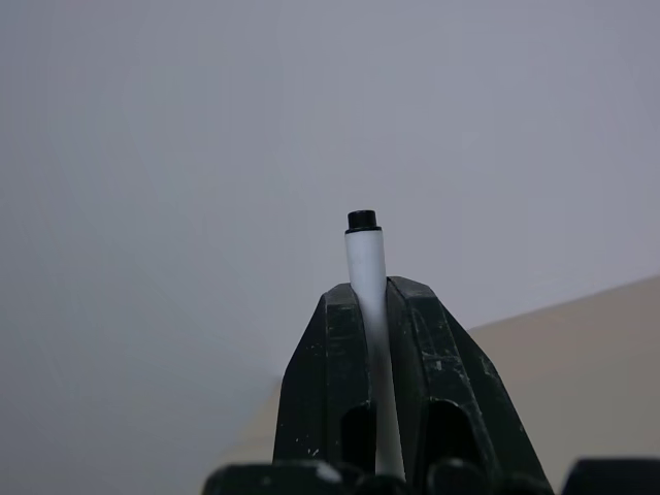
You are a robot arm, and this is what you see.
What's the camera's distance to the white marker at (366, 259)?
92 mm.
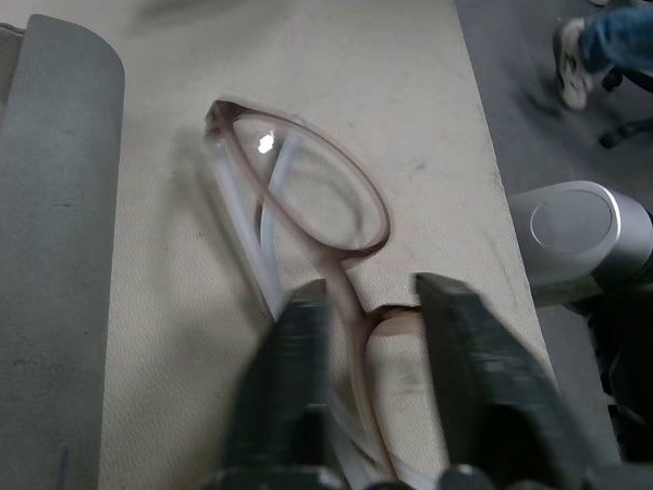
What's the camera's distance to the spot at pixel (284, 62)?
161 mm.
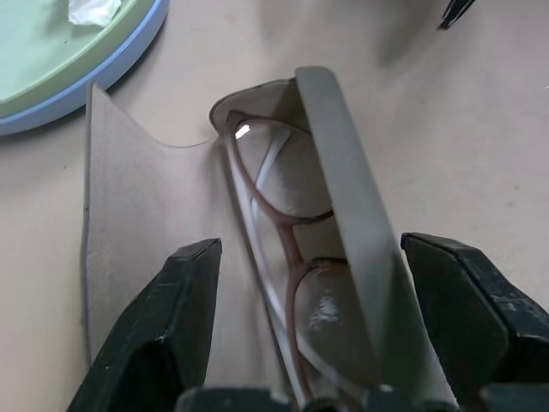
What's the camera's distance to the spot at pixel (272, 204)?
144 mm.
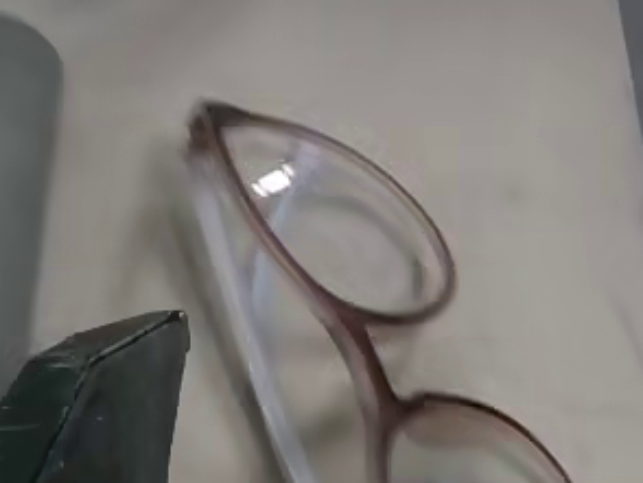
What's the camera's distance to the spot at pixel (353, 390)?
157 mm.
